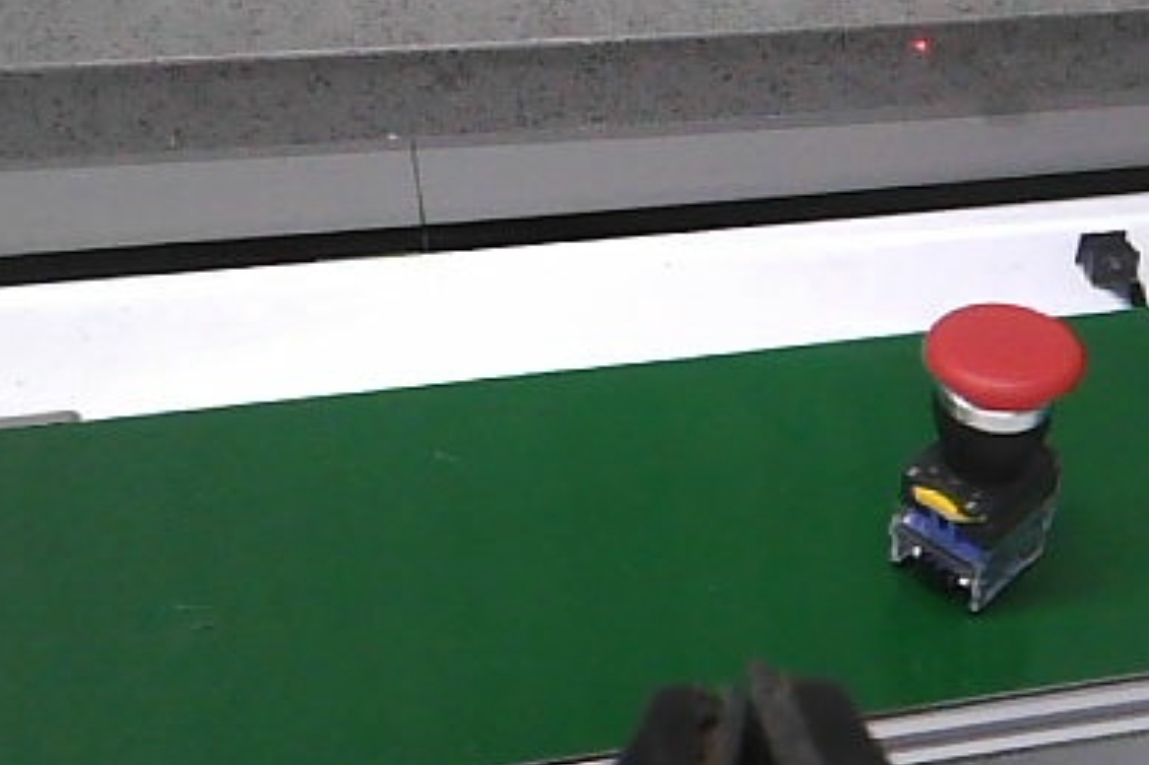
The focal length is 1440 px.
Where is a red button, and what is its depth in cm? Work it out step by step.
Position in the image: (999, 355)
Opposite edges: (925, 357), (1085, 357)
Span in the image = 1085 - 925 = 160 px
Physical span: about 3.7 cm
Depth = focal length * physical span / span in the image = 1440 * 3.7 / 160 = 33.3 cm
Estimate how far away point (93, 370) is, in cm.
55.9
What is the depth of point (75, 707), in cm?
35.6
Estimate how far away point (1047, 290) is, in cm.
61.9
